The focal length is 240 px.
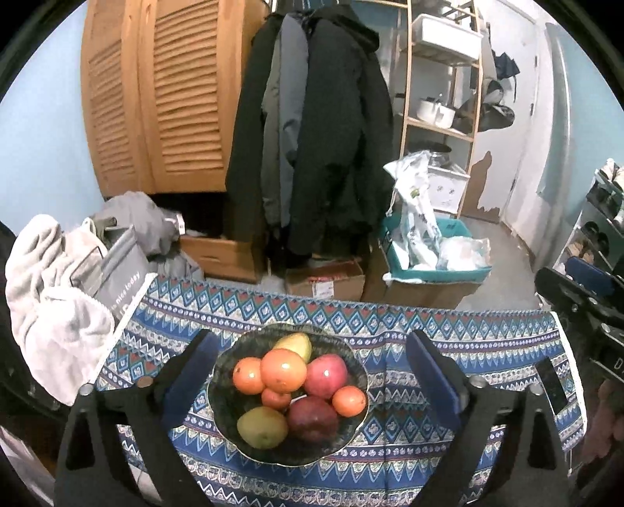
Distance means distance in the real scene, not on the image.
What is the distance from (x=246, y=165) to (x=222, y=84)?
0.258m

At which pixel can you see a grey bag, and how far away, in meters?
[119, 272], 0.413 meters

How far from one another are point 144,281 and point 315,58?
0.683 meters

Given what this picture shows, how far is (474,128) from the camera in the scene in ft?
1.996

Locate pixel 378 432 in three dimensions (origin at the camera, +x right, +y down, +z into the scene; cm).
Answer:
(10.2, 25.2, 28.1)

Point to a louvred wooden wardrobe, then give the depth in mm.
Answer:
[156, 98], 504 mm

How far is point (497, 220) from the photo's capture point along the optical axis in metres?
1.558

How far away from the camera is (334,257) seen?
3.103 ft

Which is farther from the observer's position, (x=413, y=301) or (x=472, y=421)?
(x=413, y=301)

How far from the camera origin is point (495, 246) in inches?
52.03

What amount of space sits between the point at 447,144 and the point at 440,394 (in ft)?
3.850

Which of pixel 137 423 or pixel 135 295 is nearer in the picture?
pixel 137 423

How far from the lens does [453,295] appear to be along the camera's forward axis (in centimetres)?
65.6

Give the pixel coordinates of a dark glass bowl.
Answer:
(325, 446)

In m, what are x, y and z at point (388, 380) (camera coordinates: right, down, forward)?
(0.123, 0.185, 0.330)

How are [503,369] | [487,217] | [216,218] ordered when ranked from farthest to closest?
[487,217] > [216,218] > [503,369]

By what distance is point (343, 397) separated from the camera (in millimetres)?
285

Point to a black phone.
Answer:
(550, 384)

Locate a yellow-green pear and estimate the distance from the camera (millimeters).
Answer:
(262,427), 245 millimeters

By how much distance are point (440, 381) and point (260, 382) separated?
303mm

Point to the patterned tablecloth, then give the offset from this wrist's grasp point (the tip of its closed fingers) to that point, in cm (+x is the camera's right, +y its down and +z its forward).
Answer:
(468,351), offset (32.6, 14.8, 25.9)

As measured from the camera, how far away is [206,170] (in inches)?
26.54

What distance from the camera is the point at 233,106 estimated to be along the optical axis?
0.534 meters
